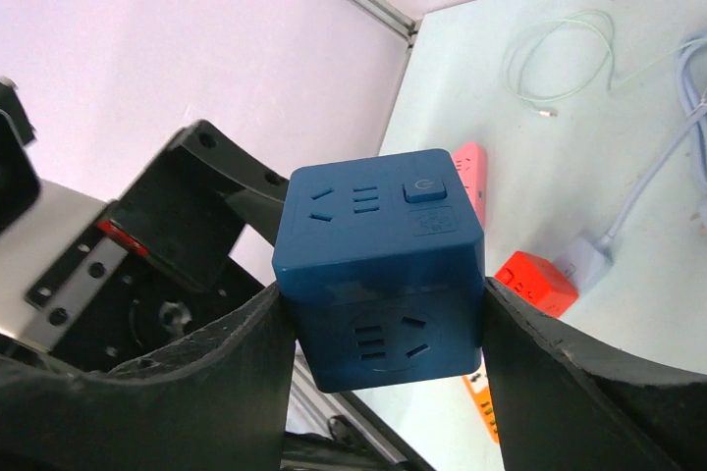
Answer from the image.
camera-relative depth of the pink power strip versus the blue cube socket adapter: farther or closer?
farther
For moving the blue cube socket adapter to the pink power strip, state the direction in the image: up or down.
up
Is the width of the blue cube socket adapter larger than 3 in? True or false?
false
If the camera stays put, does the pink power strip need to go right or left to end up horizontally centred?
left
